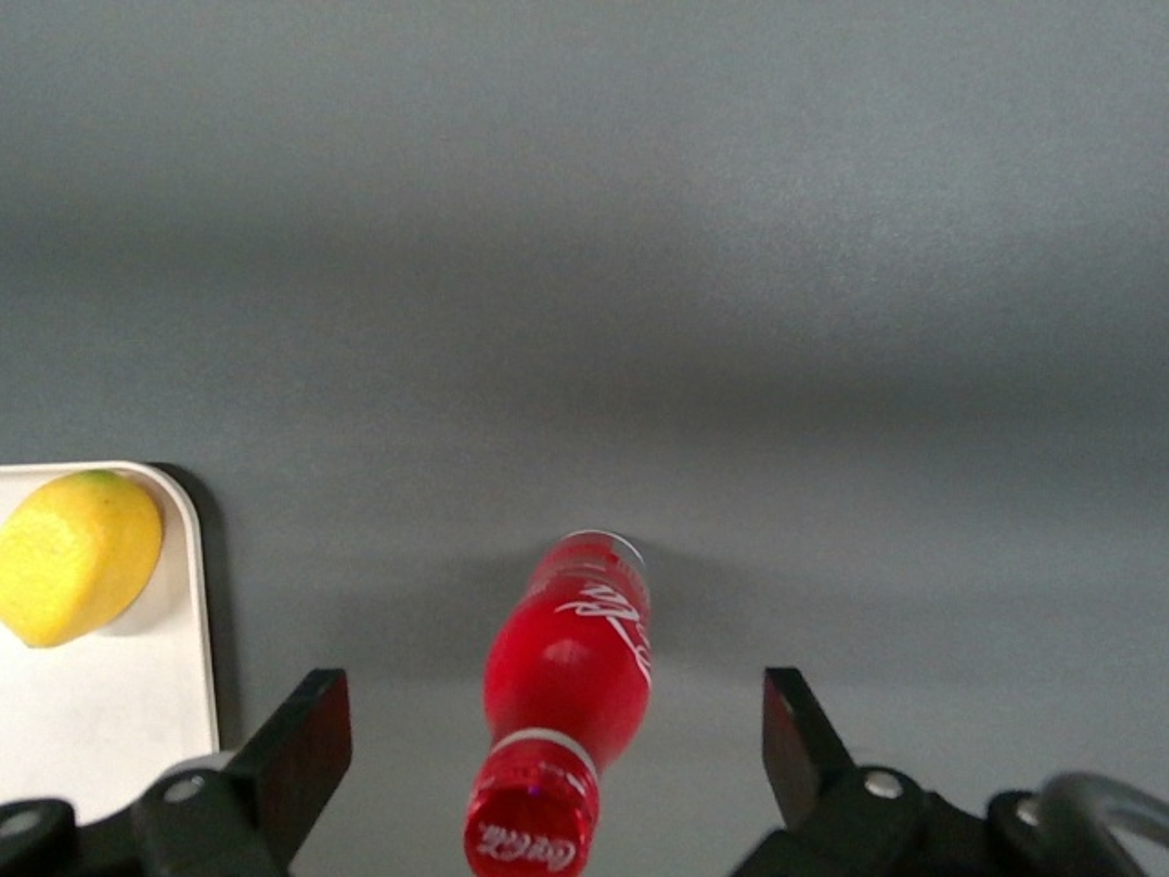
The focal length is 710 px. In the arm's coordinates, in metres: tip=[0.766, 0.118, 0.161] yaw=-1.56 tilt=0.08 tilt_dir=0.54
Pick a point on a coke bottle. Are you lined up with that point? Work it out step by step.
Coke bottle: pixel (563, 675)
Where the gripper would land: (564, 623)
Gap right in the picture ≈ 0.002 m
Gap up in the picture ≈ -0.009 m
Picture right, in the arm's axes = (cos(yaw), sin(yaw)) = (cos(-1.56), sin(-1.56)) = (0.011, -1.000)
Picture up, in the arm's axes = (-sin(yaw), cos(yaw)) = (1.000, 0.011)
Move = gap right × picture right + gap up × picture up = 0.002 × (0.011, -1.000) + (-0.009) × (1.000, 0.011) = (-0.009, -0.002) m
New position = tip + move = (0.766, 0.118) + (-0.009, -0.002) = (0.757, 0.116) m
Length of the move = √((-0.009)² + (-0.002)²) = 0.009 m
Lined up (within 0.02 m)? 0.009 < 0.02, so yes
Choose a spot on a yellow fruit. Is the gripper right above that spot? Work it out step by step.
Yellow fruit: pixel (73, 554)
Where the gripper would land: (564, 623)
Gap right in the picture ≈ -0.203 m
Gap up in the picture ≈ 0.003 m
Picture right, in the arm's axes = (cos(yaw), sin(yaw)) = (cos(-1.56), sin(-1.56)) = (0.011, -1.000)
Picture up, in the arm's axes = (-sin(yaw), cos(yaw)) = (1.000, 0.011)
Move = gap right × picture right + gap up × picture up = -0.203 × (0.011, -1.000) + 0.003 × (1.000, 0.011) = (0.001, 0.203) m
New position = tip + move = (0.766, 0.118) + (0.001, 0.203) = (0.767, 0.321) m
Length of the move = √(0.001² + 0.203²) = 0.203 m
Lined up (within 0.02 m)? 0.203 ≥ 0.02, so no
